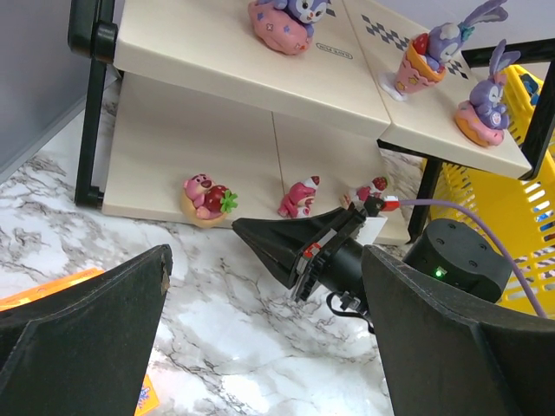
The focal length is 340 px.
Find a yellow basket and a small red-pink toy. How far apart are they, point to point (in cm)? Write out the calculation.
Yellow basket: at (521, 217), depth ≈ 46.8 cm
Small red-pink toy: at (297, 201), depth ≈ 44.1 cm
Offset across the image ≈ 31.4 cm
Depth offset = 46.8 - 44.1 = 2.7 cm
Distance = sqrt(offset across the image^2 + depth offset^2) = sqrt(31.4^2 + 2.7^2) = 31.5 cm
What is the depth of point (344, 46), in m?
0.350
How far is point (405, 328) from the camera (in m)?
0.099
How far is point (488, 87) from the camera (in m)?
0.354
